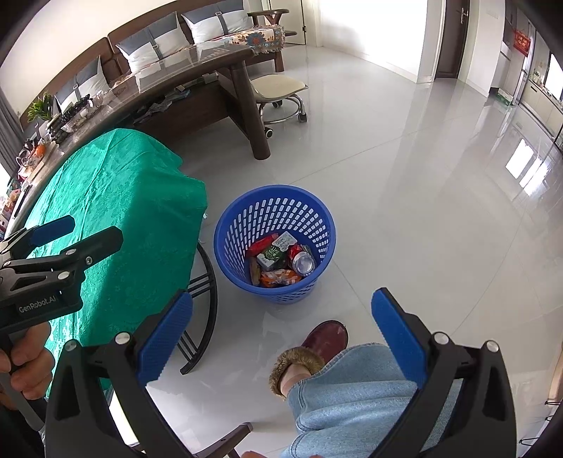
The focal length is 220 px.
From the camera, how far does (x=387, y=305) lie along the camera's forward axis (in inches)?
3.54

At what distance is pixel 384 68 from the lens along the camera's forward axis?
1.513 m

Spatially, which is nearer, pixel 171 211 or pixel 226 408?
pixel 171 211

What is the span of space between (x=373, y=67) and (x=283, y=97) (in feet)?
5.068

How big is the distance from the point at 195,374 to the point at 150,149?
0.624m

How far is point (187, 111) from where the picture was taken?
83.7 cm

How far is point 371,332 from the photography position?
552 mm

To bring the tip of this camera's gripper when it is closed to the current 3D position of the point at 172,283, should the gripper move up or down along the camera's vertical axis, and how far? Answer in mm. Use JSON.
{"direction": "down", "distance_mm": 47}

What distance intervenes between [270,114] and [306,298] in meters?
0.980

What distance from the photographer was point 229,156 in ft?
3.112

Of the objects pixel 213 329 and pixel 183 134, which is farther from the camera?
pixel 183 134

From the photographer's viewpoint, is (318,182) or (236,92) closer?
(236,92)

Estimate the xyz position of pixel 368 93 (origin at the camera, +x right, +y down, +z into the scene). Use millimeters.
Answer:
(615, -973, 1193)

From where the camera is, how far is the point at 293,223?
60.8 cm

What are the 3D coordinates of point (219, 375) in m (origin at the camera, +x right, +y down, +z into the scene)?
(-0.182, 0.423, 0.527)

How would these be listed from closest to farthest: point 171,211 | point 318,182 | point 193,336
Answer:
point 171,211 < point 193,336 < point 318,182

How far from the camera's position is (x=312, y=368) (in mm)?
431

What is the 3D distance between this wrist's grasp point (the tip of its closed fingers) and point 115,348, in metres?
0.098

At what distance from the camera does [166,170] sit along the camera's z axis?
0.324 meters

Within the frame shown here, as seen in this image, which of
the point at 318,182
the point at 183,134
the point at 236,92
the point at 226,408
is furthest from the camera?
the point at 183,134

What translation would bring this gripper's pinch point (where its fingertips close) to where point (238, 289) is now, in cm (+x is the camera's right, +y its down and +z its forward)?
(-13.2, 13.9, 52.4)

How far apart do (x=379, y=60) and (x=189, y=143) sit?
6.586 ft

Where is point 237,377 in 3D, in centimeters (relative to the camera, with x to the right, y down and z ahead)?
(-12.6, 41.9, 52.3)

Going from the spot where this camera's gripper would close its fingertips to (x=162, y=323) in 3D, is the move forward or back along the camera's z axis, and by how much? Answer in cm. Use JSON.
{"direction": "back", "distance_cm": 5.3}

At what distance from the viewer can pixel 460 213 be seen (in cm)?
69.7

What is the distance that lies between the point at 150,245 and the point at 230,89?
787mm

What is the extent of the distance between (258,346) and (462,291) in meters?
0.731
